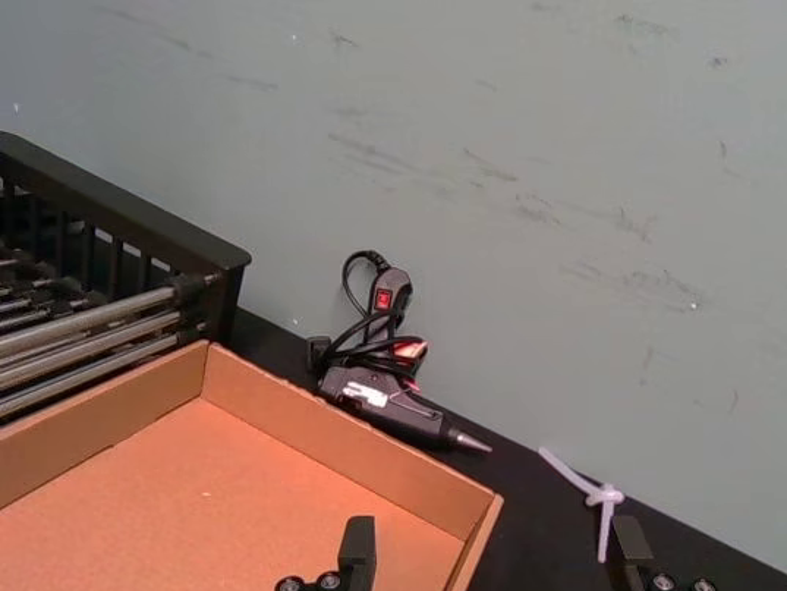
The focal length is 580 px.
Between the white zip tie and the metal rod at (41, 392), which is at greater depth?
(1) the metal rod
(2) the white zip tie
2
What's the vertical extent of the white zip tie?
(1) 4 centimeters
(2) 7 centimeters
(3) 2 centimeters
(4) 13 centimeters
3
